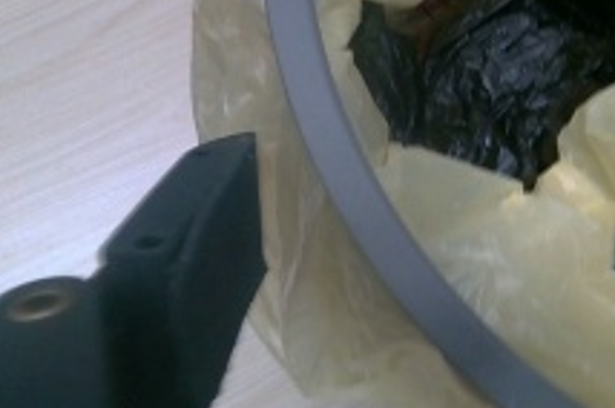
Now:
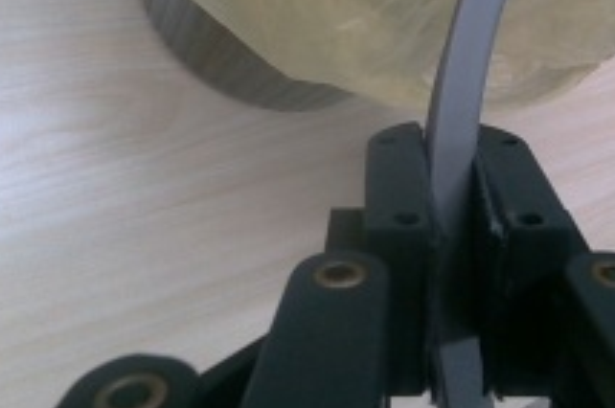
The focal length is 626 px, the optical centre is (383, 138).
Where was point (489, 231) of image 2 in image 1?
on the gripper
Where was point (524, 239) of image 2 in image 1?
on the gripper
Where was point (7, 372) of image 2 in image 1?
out of view
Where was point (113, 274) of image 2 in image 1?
out of view
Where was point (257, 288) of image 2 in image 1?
out of view
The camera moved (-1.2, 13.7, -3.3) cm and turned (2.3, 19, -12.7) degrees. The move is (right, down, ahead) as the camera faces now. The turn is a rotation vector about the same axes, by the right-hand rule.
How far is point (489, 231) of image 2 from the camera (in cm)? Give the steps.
In image 1: it moves with the camera, so can't triangulate
Estimated depth ≈ 8.1 cm
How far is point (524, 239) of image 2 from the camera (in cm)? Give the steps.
In image 1: it moves with the camera, so can't triangulate
Estimated depth ≈ 7.7 cm
